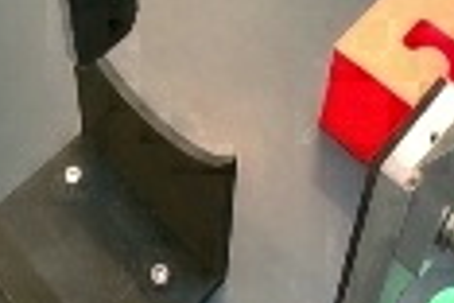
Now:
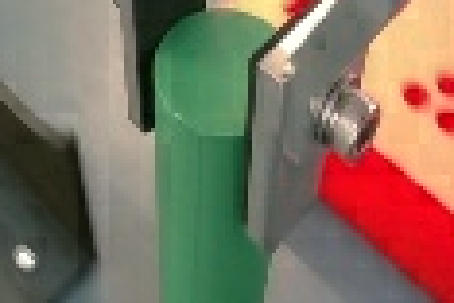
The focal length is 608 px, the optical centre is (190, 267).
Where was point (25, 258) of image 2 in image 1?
[162, 276]
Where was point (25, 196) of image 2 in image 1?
[150, 212]
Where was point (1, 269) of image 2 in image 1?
[135, 285]
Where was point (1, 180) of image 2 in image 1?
[125, 195]
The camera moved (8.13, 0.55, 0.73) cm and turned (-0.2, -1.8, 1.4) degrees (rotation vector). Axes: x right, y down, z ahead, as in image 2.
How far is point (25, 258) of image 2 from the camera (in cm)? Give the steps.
Same point in image 1: (162, 276)
Lens distortion: small
Without the rotation = (162, 276) rotated by (0.2, 1.8, -1.4) degrees = (181, 274)
Shift in x = 181 - 25 = 156 px
Pixels from centre = 181 - 190 = -9 px
Depth = (focal length · move right - pixels from centre · move ahead) / shift = (608 · 8.13 - (-9) · 0.73) / 156 = (4943.04 - (-6.57)) / 156 = 4949.61 / 156 = 31.7 cm
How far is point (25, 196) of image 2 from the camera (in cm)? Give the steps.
Same point in image 1: (150, 212)
Lens distortion: small, but non-square pixels can throw off triangulation
Depth by eye ≈ 34.6 cm
